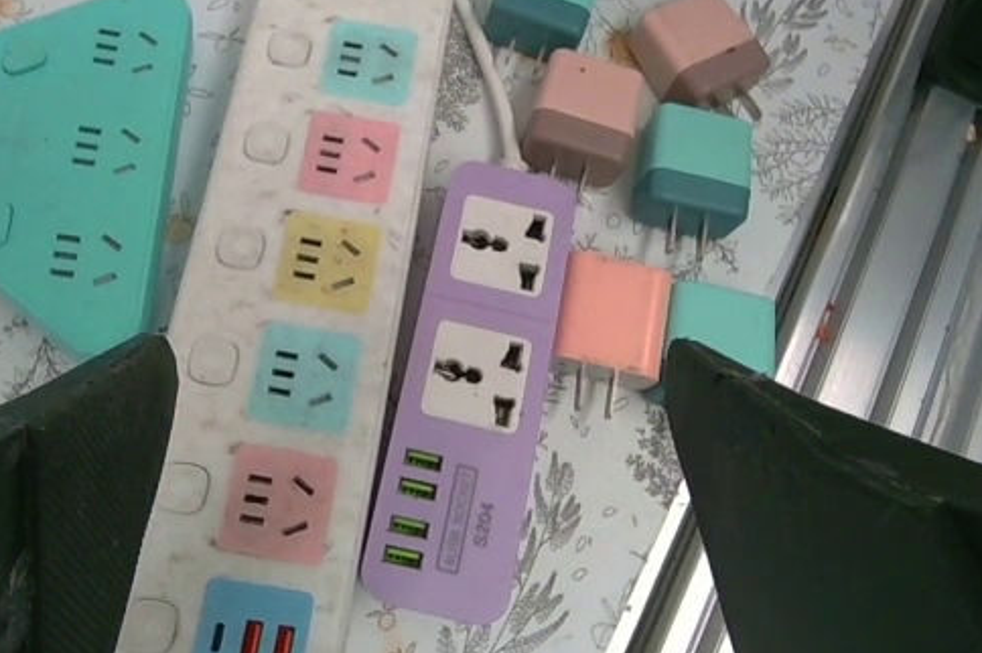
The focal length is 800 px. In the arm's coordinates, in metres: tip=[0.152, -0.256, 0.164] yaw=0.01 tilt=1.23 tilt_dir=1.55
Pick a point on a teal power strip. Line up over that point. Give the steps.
Teal power strip: pixel (23, 140)
Going straight down, the gripper lands at: (392, 441)
Offset right in the image ~ -0.133 m
Offset up in the image ~ 0.101 m
Image right, in the arm's axes = (cos(yaw), sin(yaw)) = (cos(0.01), sin(0.01)) = (1.000, 0.010)
Image up, in the arm's axes = (-sin(yaw), cos(yaw)) = (-0.010, 1.000)
Move = offset right * image right + offset up * image up = -0.133 * (1.000, 0.010) + 0.101 * (-0.010, 1.000) = (-0.134, 0.100) m
New position = tip + move = (0.152, -0.256) + (-0.134, 0.100) = (0.018, -0.156) m
Length of the move = sqrt((-0.134)**2 + 0.100**2) = 0.167 m
Lined up to begin with (within 0.02 m)? 0.167 >= 0.02, so no
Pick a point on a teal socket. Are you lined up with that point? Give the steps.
Teal socket: pixel (694, 151)
Going straight down, the gripper lands at: (392, 441)
Offset right in the image ~ 0.119 m
Offset up in the image ~ 0.114 m
Image right, in the arm's axes = (cos(yaw), sin(yaw)) = (cos(0.01), sin(0.01)) = (1.000, 0.010)
Image up, in the arm's axes = (-sin(yaw), cos(yaw)) = (-0.010, 1.000)
Move = offset right * image right + offset up * image up = 0.119 * (1.000, 0.010) + 0.114 * (-0.010, 1.000) = (0.118, 0.115) m
New position = tip + move = (0.152, -0.256) + (0.118, 0.115) = (0.270, -0.141) m
Length of the move = sqrt(0.118**2 + 0.115**2) = 0.165 m
Lined up (within 0.02 m)? 0.165 >= 0.02, so no
